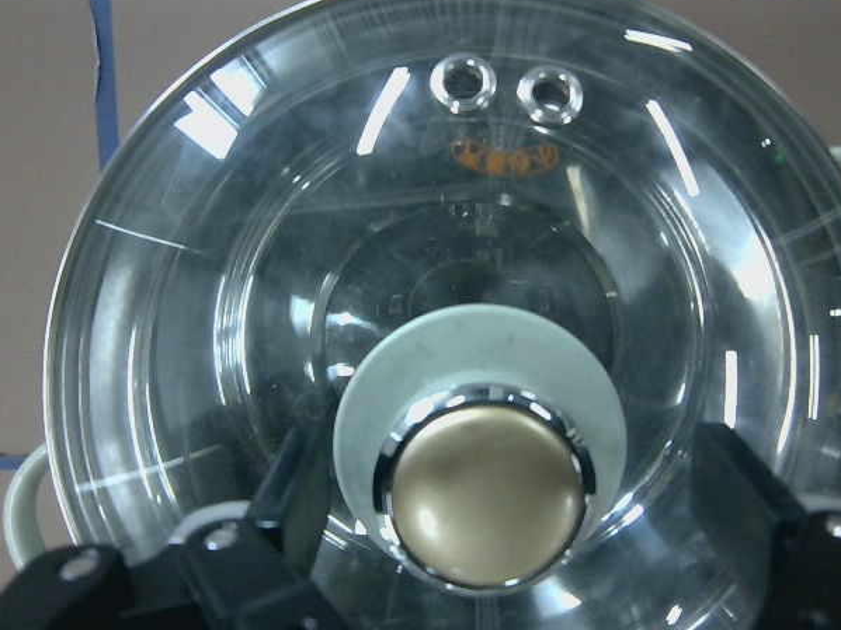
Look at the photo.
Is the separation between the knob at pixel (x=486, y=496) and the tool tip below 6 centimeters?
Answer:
Yes.
